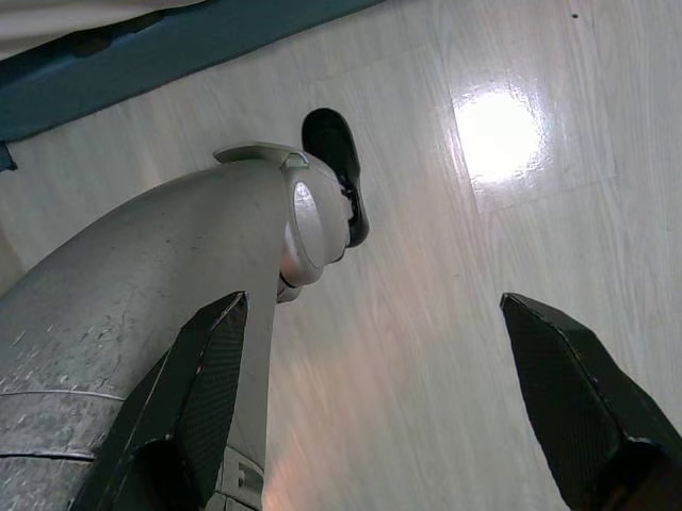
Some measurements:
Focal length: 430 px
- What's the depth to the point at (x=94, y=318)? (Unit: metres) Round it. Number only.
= 0.11
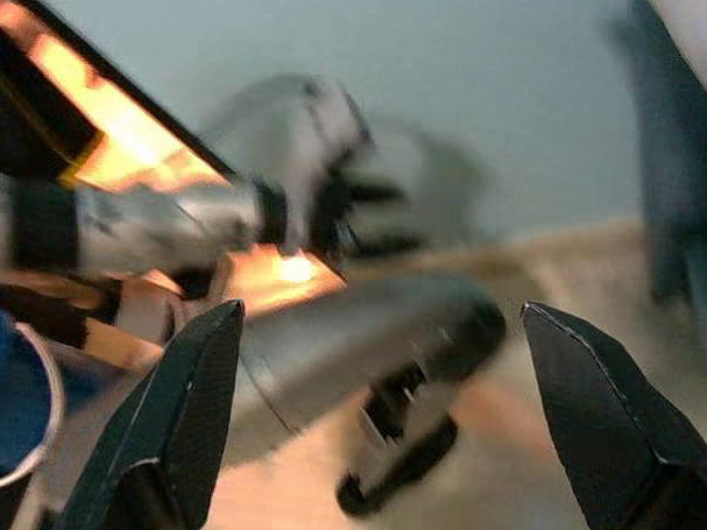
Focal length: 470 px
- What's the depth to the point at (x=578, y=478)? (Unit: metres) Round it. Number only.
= 0.09
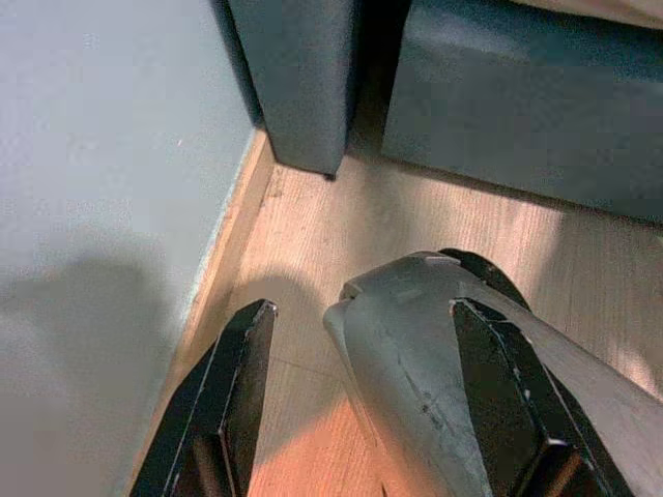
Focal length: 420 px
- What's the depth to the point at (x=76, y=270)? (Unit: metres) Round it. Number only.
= 0.27
